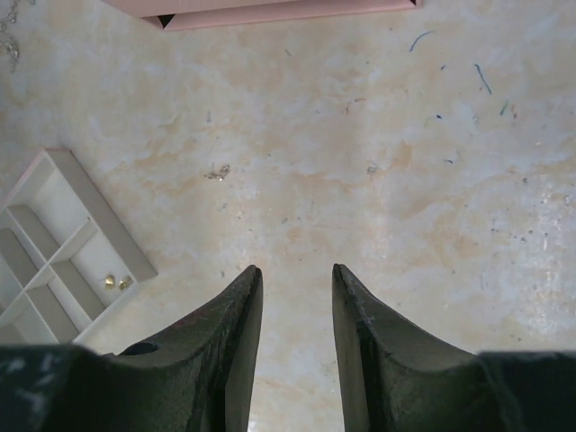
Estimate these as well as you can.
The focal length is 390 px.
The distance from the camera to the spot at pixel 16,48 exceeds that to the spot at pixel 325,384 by 8.7cm.
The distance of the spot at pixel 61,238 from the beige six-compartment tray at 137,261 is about 11.1cm.
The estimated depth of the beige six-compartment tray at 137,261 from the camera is 38.9cm.
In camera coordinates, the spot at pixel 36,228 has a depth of 43.3cm.
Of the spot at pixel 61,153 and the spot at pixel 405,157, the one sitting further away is the spot at pixel 61,153.
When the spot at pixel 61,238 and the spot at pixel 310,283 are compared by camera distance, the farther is the spot at pixel 61,238.
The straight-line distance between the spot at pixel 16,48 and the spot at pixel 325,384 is 47.3cm.
